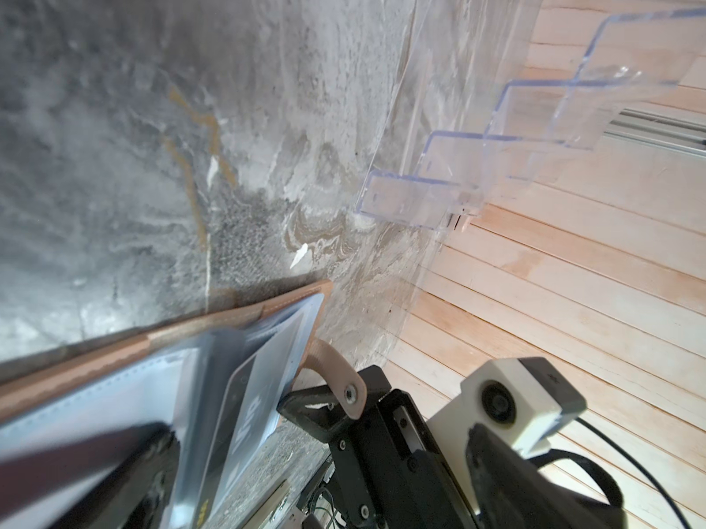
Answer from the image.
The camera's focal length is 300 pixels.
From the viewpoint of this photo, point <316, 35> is three inches away.
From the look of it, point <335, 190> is five inches from the camera.
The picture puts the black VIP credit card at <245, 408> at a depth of five inches.
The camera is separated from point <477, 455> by four inches.
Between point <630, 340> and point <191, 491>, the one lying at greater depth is point <630, 340>.
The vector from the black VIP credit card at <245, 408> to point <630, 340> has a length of thirty-two inches.
